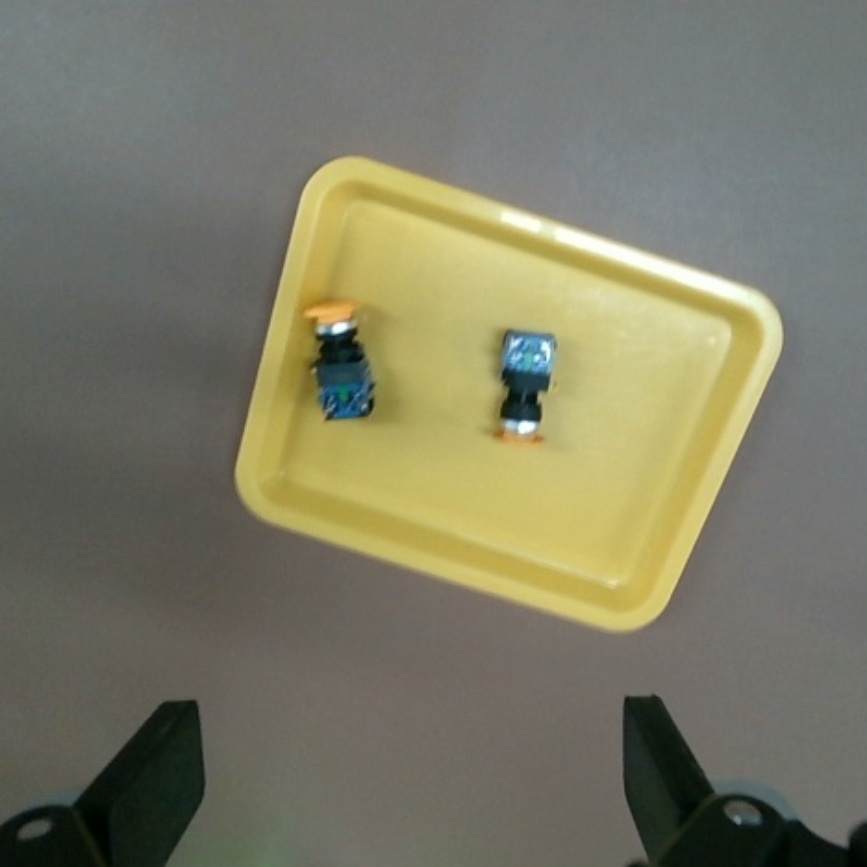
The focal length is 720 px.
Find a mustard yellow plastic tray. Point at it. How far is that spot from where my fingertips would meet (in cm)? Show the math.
Where the fingertips would meet: pixel (412, 708), depth ≈ 16.4 cm
Mustard yellow plastic tray: pixel (577, 527), depth ≈ 54.5 cm
Forward = object depth − fingertip depth = 54.5 − 16.4 = 38.1 cm
Right of the fingertips ≈ 10.0 cm
Down from the fingertips ≈ 0.1 cm
Straight-line distance = √(forward² + right² + down²) = √(38.1² + 10.0² + 0.1²) = 39.4 cm
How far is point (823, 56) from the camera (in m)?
0.448
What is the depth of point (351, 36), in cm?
46.2
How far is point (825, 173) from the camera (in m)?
0.466
